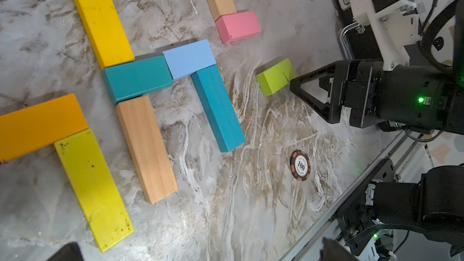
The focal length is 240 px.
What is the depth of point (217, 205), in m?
0.26
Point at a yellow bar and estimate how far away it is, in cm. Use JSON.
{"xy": [80, 152], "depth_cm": 19.0}
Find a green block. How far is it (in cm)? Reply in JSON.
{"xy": [274, 78], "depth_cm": 32.1}
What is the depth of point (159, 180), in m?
0.22
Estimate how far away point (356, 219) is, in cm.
36.7
